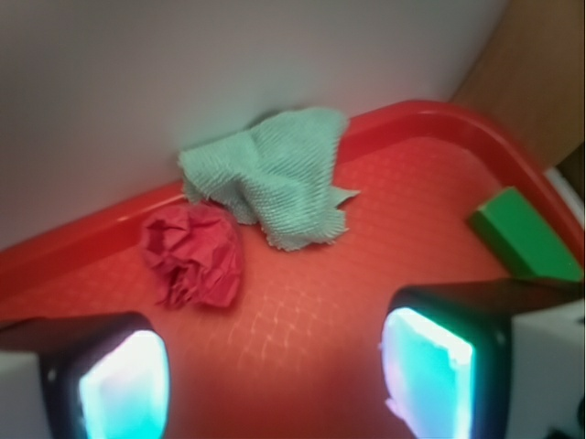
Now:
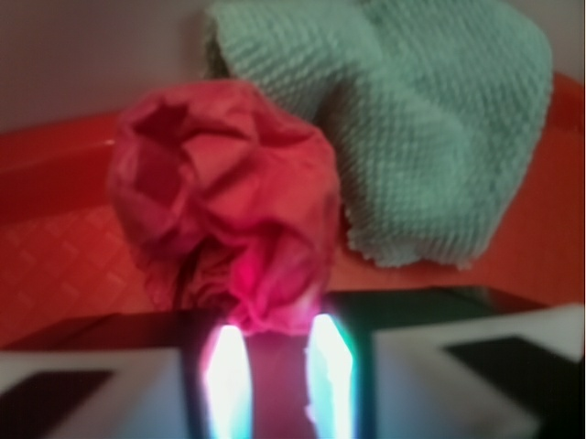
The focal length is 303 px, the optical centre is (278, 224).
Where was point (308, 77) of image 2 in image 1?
[222, 181]
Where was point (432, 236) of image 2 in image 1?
[297, 233]
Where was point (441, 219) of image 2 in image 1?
[297, 226]
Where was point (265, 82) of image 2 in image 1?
[206, 186]
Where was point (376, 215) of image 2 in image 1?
[271, 228]
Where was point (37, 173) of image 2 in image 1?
[112, 234]
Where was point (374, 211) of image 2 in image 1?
[269, 227]
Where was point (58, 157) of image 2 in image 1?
[122, 226]
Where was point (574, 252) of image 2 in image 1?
[414, 222]
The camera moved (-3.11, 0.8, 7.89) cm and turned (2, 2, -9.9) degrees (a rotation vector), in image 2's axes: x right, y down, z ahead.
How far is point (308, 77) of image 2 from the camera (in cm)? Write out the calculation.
In image 1: (222, 181)
Lens distortion: small
Without the rotation = (222, 181) rotated by (-2, -2, 9.9) degrees = (219, 182)
Shift in y = 182 - 77 = 105 px
Pixels from centre = 182 - 224 = -42 px
Depth = (focal length · move down - pixels from centre · move ahead) / shift = (303 · 0.8 - (-42) · 7.89) / 105 = (242.4 - (-331.38)) / 105 = 573.78 / 105 = 5.5 cm
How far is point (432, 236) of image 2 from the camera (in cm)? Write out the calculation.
In image 1: (297, 233)
Lens distortion: small
Without the rotation = (297, 233) rotated by (-2, -2, 9.9) degrees = (284, 246)
Shift in x = 284 - 432 = -148 px
Pixels from centre = 284 - 278 = 6 px
Depth = (focal length · move right - pixels from centre · move ahead) / shift = (303 · (-3.11) - 6 · 7.89) / (-148) = (-942.33 - 47.34) / (-148) = -989.67 / (-148) = 6.7 cm
